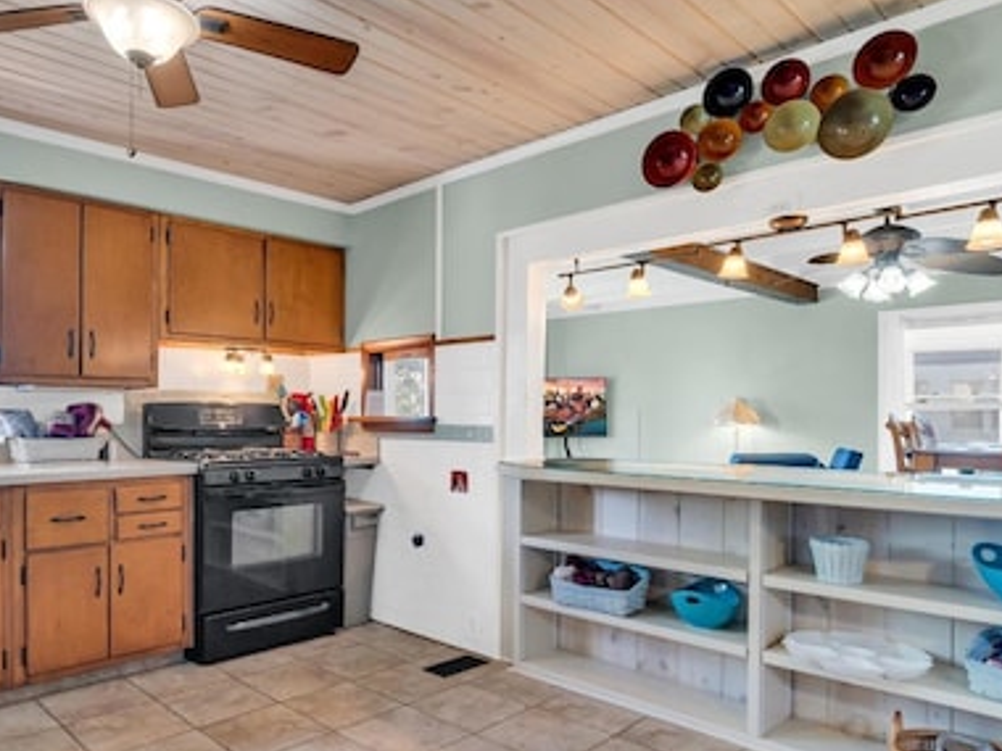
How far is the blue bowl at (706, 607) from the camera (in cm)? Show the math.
Edge pixels: (668, 601), (744, 601)
Actual size ≈ 29.6 cm
Size in the image = 744 - 668 = 76 px
Focal length ≈ 720 px
Depth = focal length · actual size / size in the image = 720 · 29.6 / 76 = 280.4 cm
